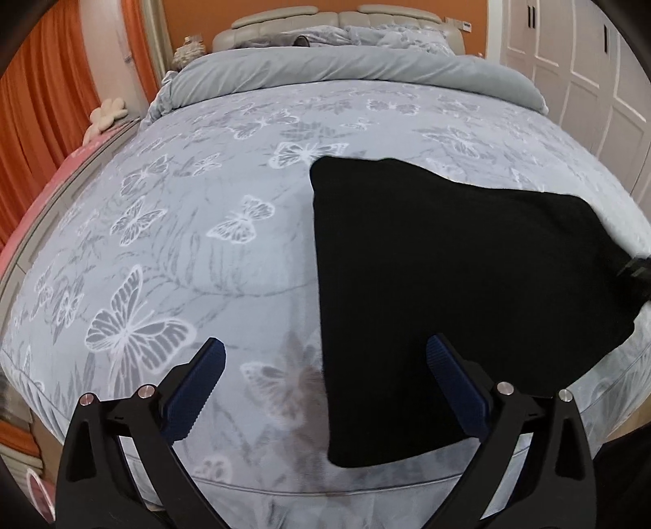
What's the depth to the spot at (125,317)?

18.7 centimetres

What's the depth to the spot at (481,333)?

13.1 centimetres

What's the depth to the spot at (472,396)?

6.9 centimetres

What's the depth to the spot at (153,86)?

118.9 centimetres

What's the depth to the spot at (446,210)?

19.1 centimetres

